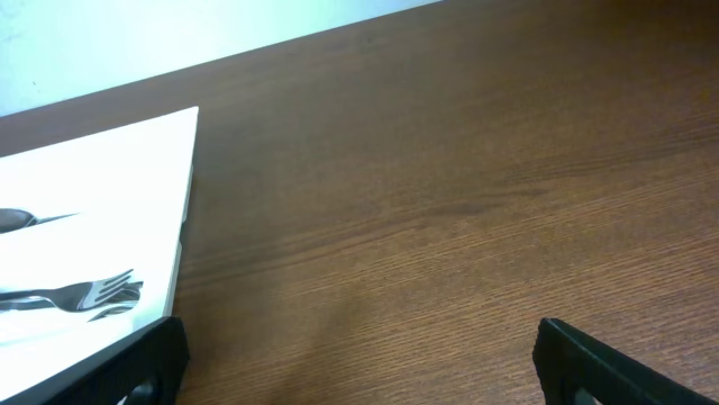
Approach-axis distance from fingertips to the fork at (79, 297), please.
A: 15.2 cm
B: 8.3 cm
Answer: A
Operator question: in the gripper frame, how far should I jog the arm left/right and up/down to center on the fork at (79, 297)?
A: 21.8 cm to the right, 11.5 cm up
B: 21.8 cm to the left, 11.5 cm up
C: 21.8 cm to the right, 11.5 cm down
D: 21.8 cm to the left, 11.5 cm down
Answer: D
